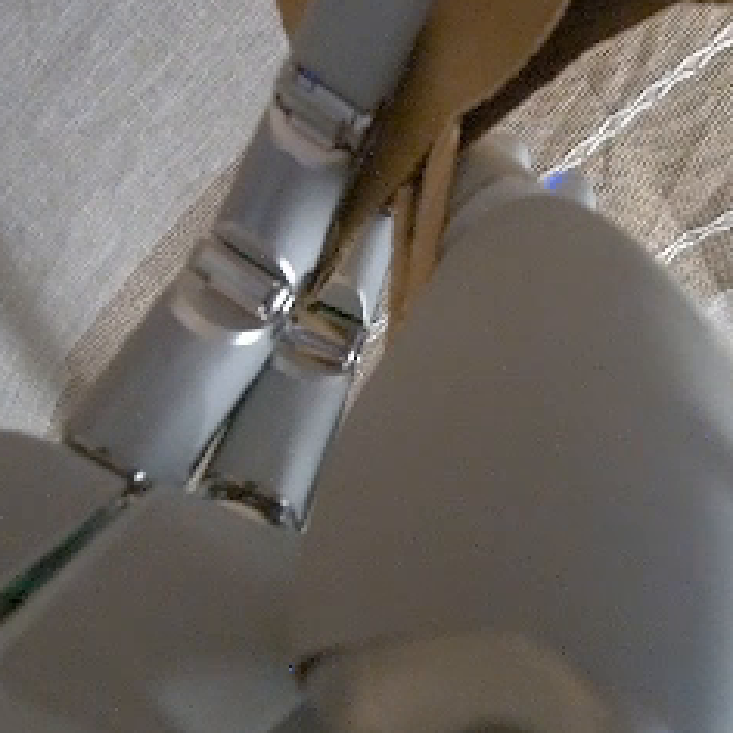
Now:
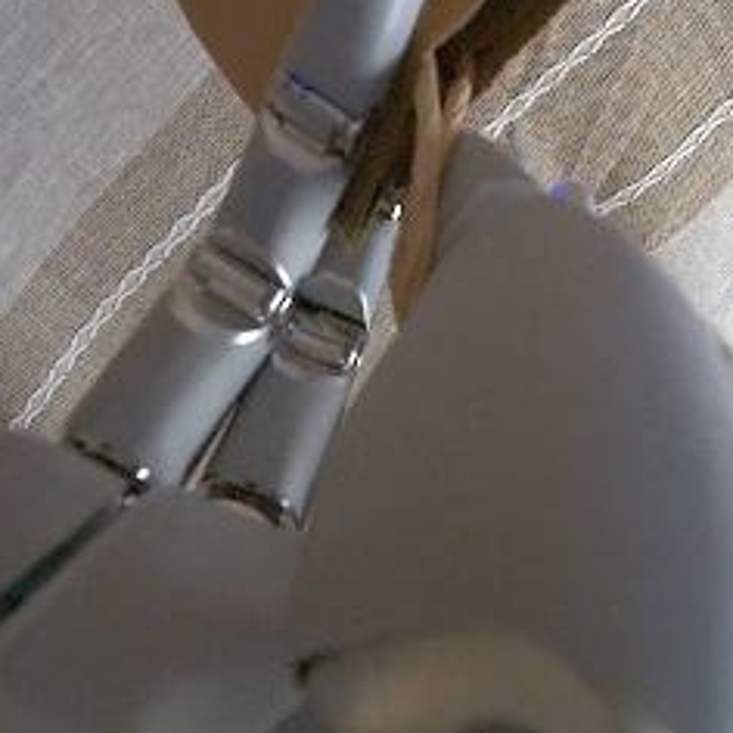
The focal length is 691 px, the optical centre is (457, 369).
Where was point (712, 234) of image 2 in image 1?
out of view
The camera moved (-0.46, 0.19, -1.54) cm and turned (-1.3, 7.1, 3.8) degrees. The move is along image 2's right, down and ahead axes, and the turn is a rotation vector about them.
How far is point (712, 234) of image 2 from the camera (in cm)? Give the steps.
Same point in image 1: out of view, so can't triangulate
Depth by eye ≈ 57.9 cm
